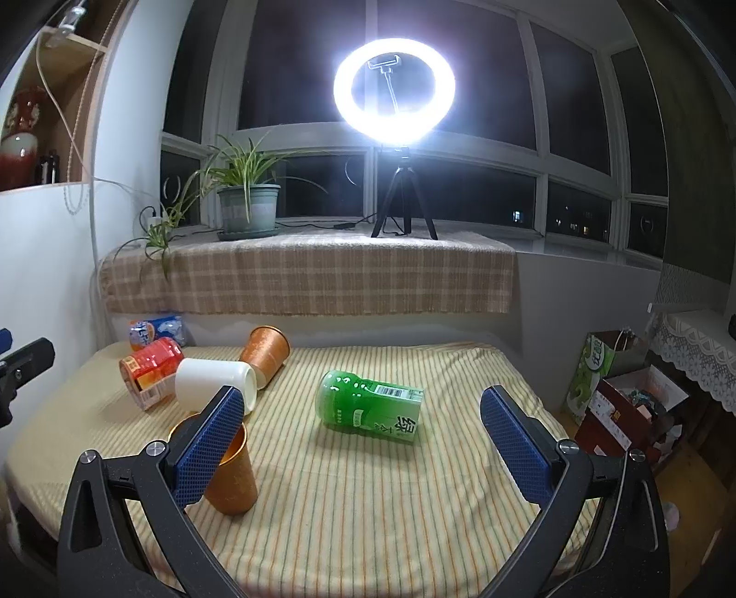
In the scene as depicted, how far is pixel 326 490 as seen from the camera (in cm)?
23.2

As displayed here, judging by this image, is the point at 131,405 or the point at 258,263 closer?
the point at 131,405

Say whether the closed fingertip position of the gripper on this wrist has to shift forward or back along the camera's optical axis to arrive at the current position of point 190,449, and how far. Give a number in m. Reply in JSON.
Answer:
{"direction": "back", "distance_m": 0.065}

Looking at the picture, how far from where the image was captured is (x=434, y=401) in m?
0.36

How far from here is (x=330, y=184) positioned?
115.4cm

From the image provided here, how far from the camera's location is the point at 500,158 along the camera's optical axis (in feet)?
3.64

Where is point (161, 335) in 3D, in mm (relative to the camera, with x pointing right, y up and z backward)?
(-393, -58, -449)

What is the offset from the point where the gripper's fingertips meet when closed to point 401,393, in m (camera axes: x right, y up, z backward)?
(0.042, -0.059, -0.169)

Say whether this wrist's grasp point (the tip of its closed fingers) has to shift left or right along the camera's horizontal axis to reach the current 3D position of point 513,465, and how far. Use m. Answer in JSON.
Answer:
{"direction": "right", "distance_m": 0.049}

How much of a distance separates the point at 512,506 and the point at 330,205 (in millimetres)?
1216

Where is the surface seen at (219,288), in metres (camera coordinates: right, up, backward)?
(-0.270, 0.032, -0.487)

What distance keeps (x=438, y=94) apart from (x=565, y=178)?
1.19 metres

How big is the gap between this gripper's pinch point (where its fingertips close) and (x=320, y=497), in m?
0.18

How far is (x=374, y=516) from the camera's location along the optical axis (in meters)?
0.20

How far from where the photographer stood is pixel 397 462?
0.877ft

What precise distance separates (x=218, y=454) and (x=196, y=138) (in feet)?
4.41

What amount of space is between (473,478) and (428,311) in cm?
32.8

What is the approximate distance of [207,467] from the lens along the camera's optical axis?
0.07m

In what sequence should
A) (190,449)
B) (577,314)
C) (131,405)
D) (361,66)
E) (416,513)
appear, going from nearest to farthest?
(190,449) < (416,513) < (131,405) < (361,66) < (577,314)

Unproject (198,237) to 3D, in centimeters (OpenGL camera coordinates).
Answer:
(-45.7, 19.1, -67.8)

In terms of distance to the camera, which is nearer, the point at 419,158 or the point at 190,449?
the point at 190,449

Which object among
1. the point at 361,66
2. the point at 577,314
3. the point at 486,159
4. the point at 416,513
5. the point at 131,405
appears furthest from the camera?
the point at 486,159

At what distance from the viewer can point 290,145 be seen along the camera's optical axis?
1.05 meters

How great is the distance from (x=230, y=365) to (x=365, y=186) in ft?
3.35

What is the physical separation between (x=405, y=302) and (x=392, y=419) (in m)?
0.26

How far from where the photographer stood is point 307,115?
1.03 meters

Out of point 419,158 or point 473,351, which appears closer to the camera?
point 473,351
